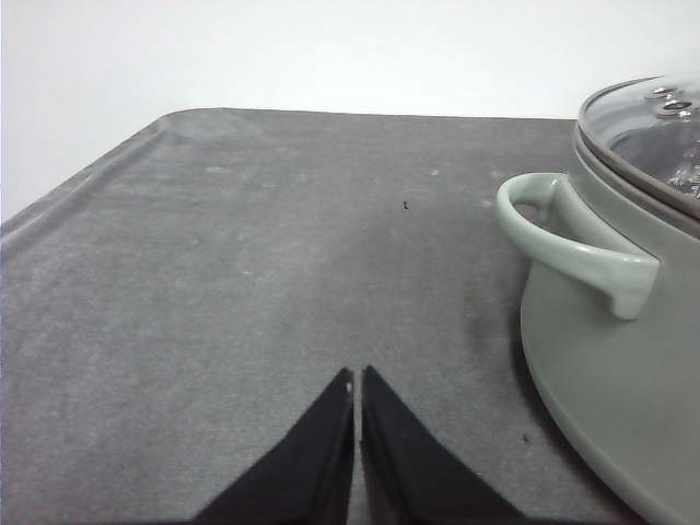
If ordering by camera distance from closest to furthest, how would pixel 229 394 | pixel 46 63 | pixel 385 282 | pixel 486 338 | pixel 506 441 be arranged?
pixel 506 441, pixel 229 394, pixel 486 338, pixel 385 282, pixel 46 63

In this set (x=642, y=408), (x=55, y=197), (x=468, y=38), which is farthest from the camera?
(x=468, y=38)

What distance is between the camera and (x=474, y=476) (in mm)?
79

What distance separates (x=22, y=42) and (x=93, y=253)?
1.613 ft

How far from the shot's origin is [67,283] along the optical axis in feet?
1.185

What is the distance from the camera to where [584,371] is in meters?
0.208

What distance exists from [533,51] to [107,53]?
57.9 centimetres

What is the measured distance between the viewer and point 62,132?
756mm

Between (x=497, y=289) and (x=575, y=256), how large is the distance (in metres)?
0.193

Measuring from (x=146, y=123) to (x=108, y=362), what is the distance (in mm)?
547

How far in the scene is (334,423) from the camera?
96 millimetres

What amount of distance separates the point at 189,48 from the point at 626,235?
26.39 inches

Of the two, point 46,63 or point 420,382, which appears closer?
point 420,382

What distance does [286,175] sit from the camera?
21.08 inches

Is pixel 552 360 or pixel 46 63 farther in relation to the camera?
pixel 46 63

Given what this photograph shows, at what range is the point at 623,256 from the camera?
0.166 m

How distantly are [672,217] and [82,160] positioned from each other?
833mm

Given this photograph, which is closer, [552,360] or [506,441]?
[552,360]

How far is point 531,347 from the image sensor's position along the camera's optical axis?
25.7cm

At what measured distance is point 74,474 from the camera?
0.234 m

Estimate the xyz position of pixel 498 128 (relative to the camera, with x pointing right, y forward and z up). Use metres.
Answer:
(0.183, 0.679, 0.182)

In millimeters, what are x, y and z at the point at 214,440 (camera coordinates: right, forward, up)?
(-75, 250, -90)

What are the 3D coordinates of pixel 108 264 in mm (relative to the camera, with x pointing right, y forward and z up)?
(-197, 385, -2)
